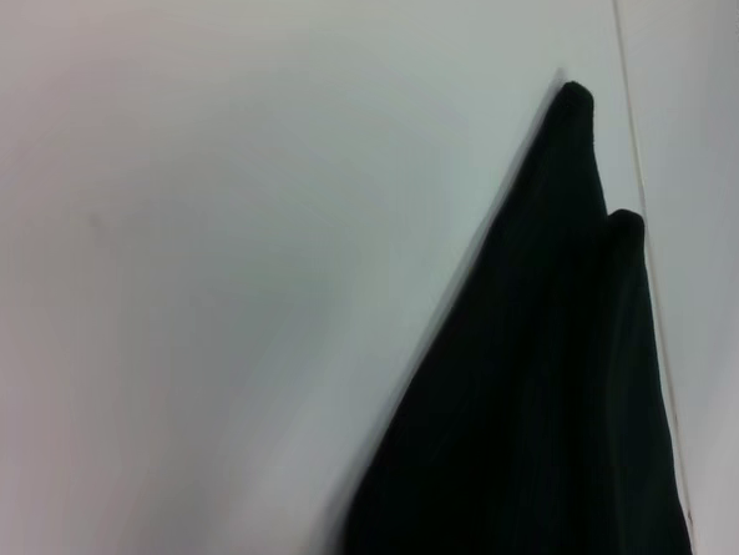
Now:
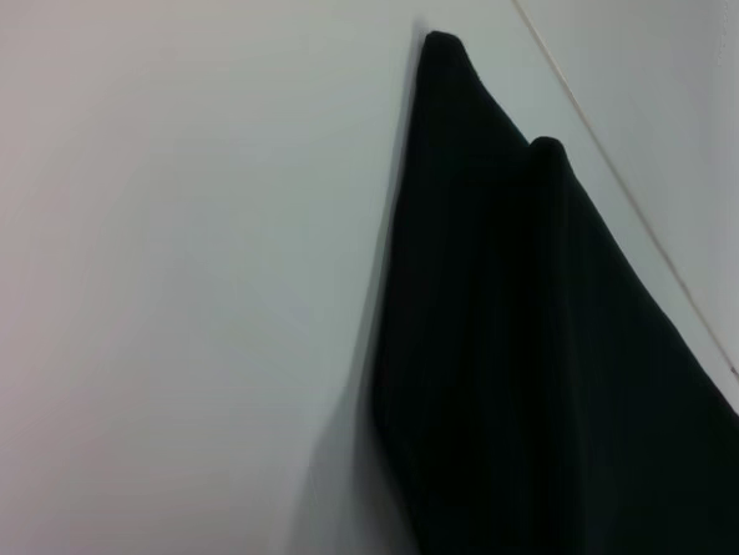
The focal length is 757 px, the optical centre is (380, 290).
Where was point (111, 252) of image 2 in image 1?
[261, 168]
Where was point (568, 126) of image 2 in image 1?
hidden
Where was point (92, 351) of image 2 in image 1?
[216, 252]
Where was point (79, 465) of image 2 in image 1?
[170, 356]
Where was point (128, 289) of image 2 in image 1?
[262, 209]
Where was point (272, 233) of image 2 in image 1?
[386, 212]
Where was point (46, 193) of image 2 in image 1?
[230, 88]
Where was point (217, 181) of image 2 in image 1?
[360, 143]
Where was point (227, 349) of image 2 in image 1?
[318, 303]
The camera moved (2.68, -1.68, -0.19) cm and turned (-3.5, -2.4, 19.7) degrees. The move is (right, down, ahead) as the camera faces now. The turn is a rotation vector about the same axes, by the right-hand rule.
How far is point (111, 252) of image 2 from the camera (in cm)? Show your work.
In image 1: (261, 168)
Lens distortion: small
Without the rotation = (261, 168) rotated by (3.5, 2.4, -19.7) degrees = (250, 164)
Shift in x = 250 - 111 = 139 px
Pixels from centre = 250 - 380 = -130 px
Depth = (focal length * move right - pixels from centre * move ahead) / shift = (757 * 2.68 - (-130) * (-0.19)) / 139 = (2028.76 - 24.7) / 139 = 2004.06 / 139 = 14.4 cm
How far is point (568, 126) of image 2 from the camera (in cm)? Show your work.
In image 1: hidden, so can't triangulate
Estimated depth ~ 35.9 cm
